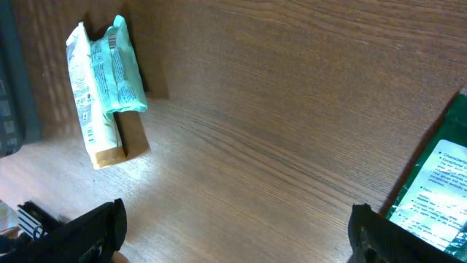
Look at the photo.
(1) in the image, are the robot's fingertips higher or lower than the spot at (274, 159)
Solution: lower
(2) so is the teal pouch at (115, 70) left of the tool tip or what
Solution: yes
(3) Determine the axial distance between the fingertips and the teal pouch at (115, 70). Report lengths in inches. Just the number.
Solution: 9.6
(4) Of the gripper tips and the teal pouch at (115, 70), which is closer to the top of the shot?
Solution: the teal pouch at (115, 70)
